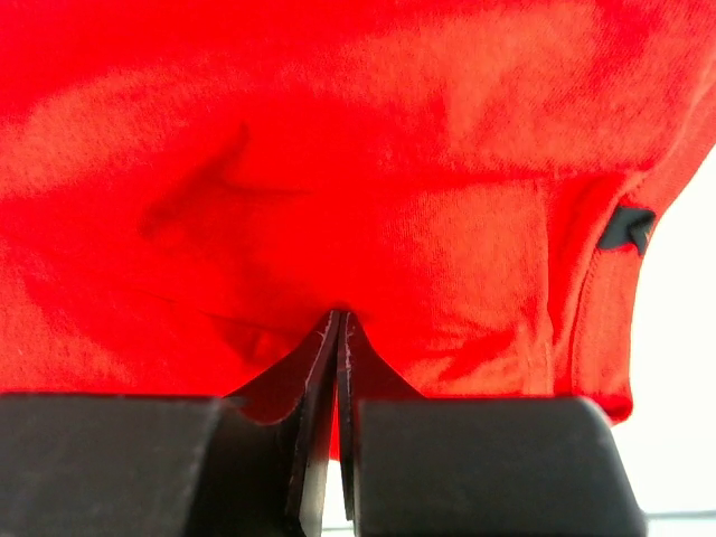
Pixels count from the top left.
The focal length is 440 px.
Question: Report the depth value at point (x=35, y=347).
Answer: About 13.3 cm.

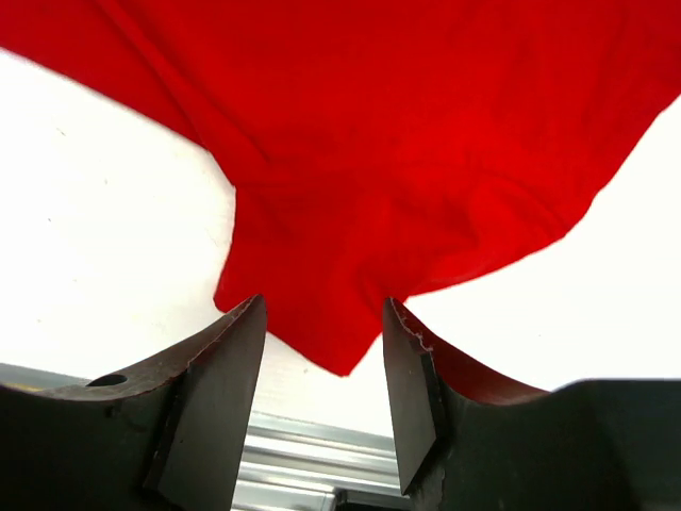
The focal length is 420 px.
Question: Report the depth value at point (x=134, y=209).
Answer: About 24.0 cm.

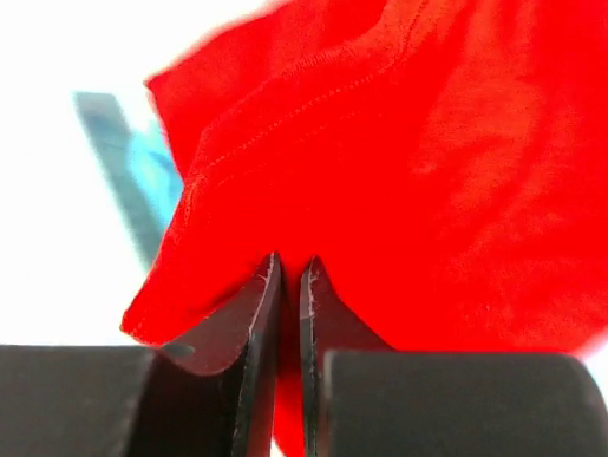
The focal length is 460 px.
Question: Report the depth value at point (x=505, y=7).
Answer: About 16.9 cm.

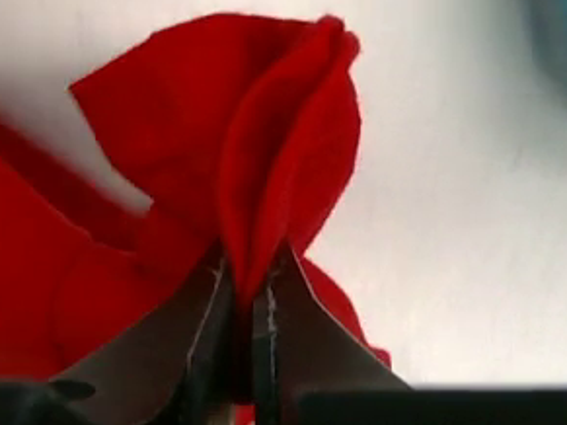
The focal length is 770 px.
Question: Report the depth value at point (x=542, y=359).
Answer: About 41.3 cm.

